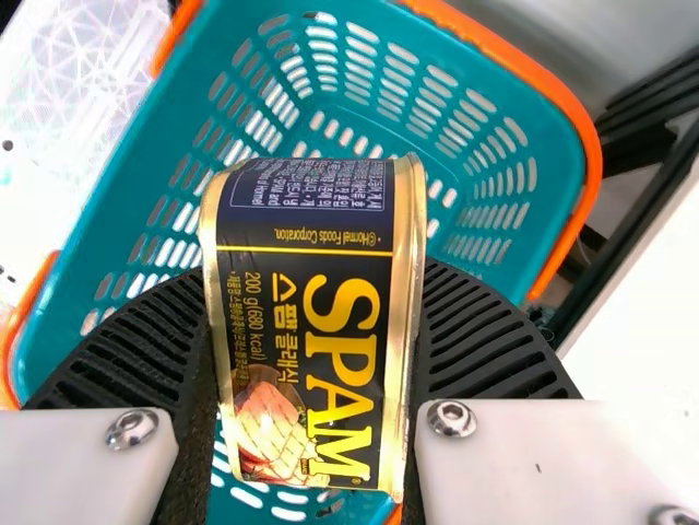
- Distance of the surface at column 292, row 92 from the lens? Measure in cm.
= 41.0
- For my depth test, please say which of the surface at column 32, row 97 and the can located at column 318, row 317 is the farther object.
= surface at column 32, row 97
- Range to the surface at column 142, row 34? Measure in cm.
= 51.4
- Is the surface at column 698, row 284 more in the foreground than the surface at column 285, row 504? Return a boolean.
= True
